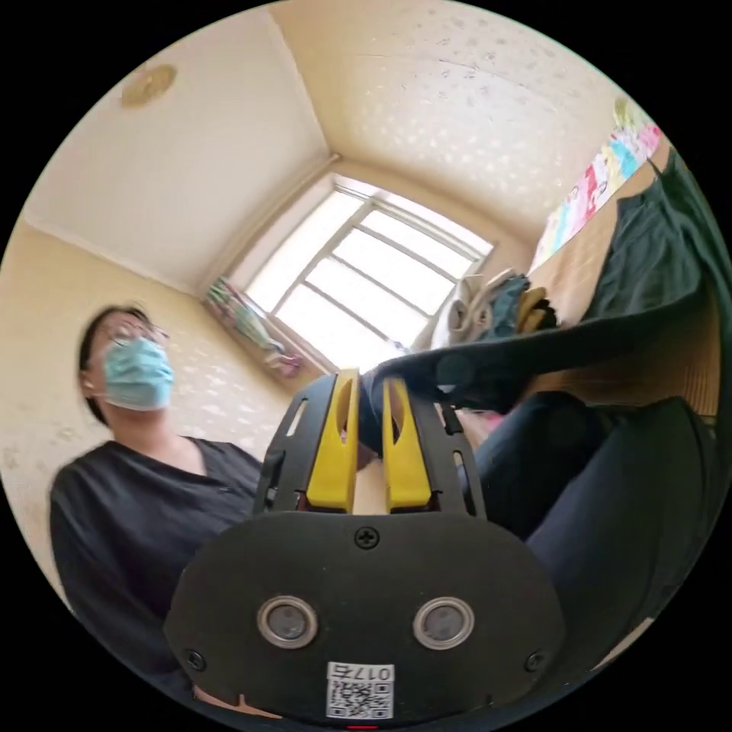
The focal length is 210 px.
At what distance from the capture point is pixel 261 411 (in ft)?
3.809

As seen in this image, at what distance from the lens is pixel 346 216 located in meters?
2.004

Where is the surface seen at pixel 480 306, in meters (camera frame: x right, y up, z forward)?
(0.266, 0.155, 0.442)

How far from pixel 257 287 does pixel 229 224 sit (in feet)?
2.718

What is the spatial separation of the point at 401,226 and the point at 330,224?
788 mm

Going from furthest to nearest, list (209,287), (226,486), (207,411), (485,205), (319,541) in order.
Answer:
1. (209,287)
2. (485,205)
3. (207,411)
4. (226,486)
5. (319,541)

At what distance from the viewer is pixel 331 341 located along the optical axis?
73.75 inches

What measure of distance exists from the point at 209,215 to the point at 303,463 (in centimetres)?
268.7

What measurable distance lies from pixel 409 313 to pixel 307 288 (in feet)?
3.398

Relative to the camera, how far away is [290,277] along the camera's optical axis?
6.757ft

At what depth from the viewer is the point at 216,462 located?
33.0cm

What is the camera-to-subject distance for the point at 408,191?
5.422 ft

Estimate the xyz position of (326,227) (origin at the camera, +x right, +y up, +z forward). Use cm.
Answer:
(-44.5, 161.8, 203.6)

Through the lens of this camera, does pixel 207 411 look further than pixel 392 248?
No

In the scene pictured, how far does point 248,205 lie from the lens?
1.726 meters

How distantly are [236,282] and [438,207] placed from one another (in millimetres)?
2265

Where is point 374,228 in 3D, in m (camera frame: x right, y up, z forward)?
(0.077, 1.518, 1.946)

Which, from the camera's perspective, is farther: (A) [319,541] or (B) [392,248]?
(B) [392,248]

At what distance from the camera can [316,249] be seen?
2.027 metres

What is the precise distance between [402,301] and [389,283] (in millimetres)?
226

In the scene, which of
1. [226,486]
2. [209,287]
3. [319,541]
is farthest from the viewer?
[209,287]

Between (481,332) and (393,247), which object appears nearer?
(481,332)

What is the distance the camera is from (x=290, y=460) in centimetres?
6.8
